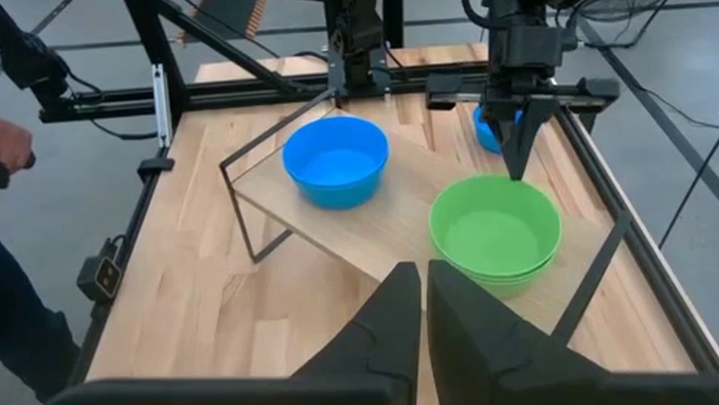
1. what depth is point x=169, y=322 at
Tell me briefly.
Relative to the camera, point x=169, y=322 sits at a depth of 61.9 cm.
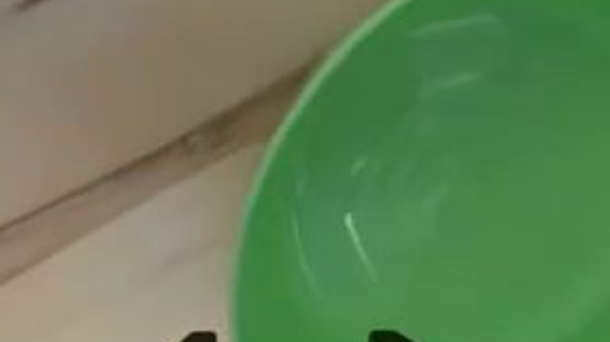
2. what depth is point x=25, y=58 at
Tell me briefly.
Relative to the camera, point x=25, y=58 sits at a depth of 13.3 cm.
